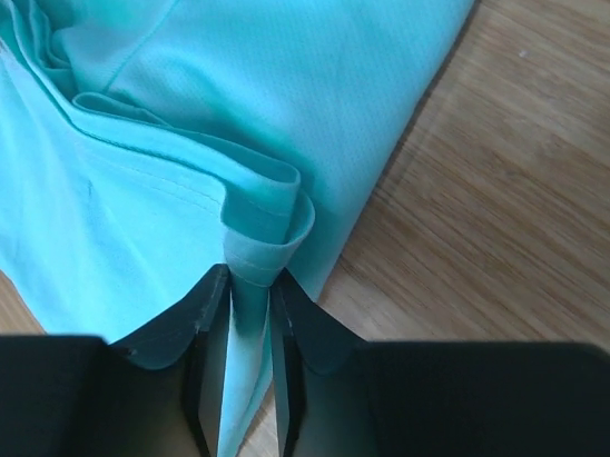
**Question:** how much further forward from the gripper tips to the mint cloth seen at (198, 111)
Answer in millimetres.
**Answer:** Still 49 mm.

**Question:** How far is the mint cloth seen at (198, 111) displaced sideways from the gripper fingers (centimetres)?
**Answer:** From here, 1.8 cm left.

